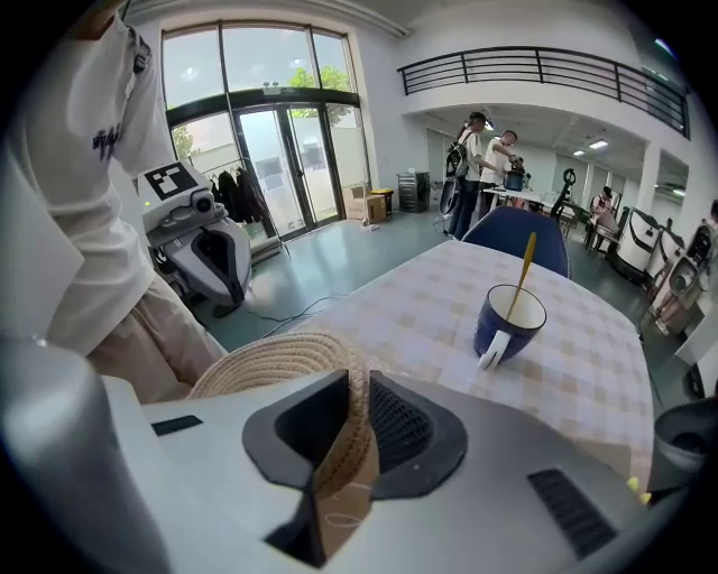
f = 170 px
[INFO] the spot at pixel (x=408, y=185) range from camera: 3.1 metres
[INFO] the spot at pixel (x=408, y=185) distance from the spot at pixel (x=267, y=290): 3.3 metres
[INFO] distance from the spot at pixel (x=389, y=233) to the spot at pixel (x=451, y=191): 1.1 metres
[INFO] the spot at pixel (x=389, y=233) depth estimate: 2.6 metres
